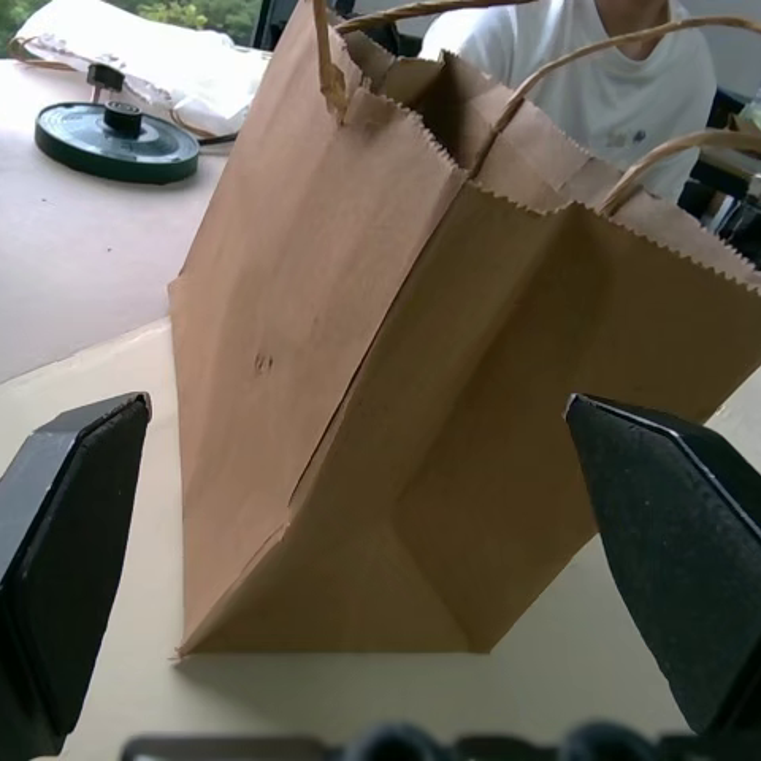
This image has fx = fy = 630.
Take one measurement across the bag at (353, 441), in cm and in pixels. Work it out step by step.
Physical size ≈ 18.8 cm
Endpoints: (205, 653), (566, 139)
Size in pixels = √((566 - 205)² + (653 - 139)²) = 628 px
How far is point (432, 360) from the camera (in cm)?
12.4
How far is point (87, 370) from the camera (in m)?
0.262
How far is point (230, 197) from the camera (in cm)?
26.6
